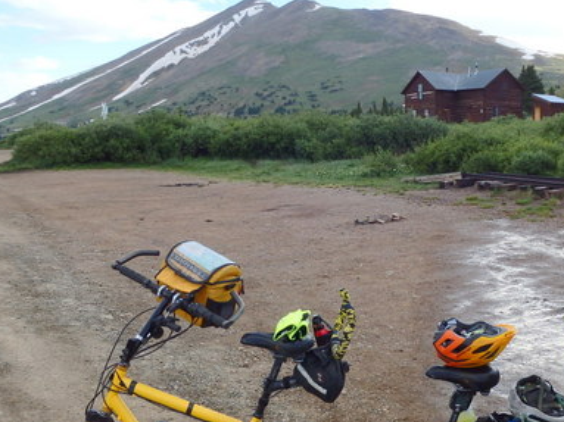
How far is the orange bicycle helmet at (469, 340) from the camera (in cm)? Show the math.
Opposite edges: (433, 333), (511, 341)
True size ≈ 31.8 cm
Size in the image = √((511 - 433)² + (341 - 333)²) = 78 px
Focal length ≈ 630 px
Depth = focal length × true size / size in the image = 630 × 31.8 / 78 = 256.8 cm
